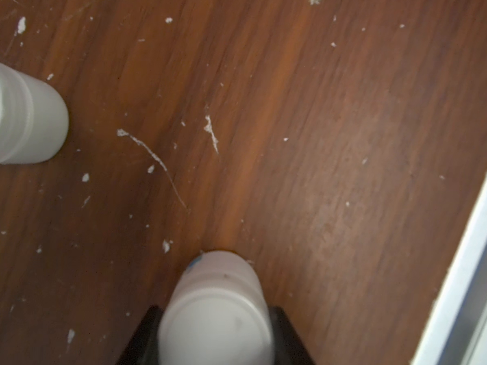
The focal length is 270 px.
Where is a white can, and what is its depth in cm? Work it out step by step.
Pixel: (216, 341)
Edge pixels: (163, 315), (268, 315)
Size in pixels = 268 - 163 = 105 px
True size ~ 3.0 cm
Depth = focal length * true size / size in pixels = 270 * 3.0 / 105 = 7.7 cm
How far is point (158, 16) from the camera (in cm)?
11.5
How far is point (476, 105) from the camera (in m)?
0.104
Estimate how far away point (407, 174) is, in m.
0.106
